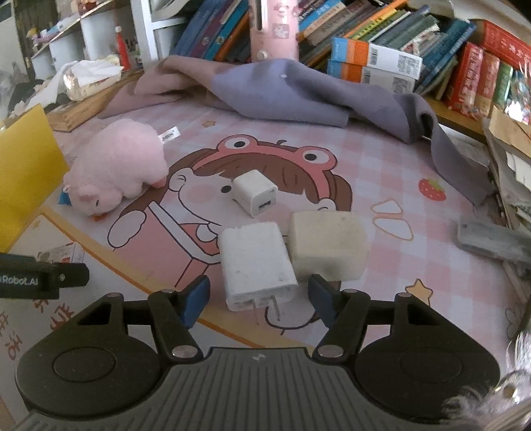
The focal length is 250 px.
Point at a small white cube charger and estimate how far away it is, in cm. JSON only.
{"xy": [256, 193], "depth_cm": 19.4}
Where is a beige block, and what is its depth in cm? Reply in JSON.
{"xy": [329, 244], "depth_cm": 15.2}
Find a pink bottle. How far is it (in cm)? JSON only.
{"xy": [273, 30], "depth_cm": 30.6}
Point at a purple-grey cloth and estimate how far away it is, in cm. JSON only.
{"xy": [299, 96], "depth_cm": 30.0}
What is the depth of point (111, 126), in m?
0.194
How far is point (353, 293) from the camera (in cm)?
8.9
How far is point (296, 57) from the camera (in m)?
0.357
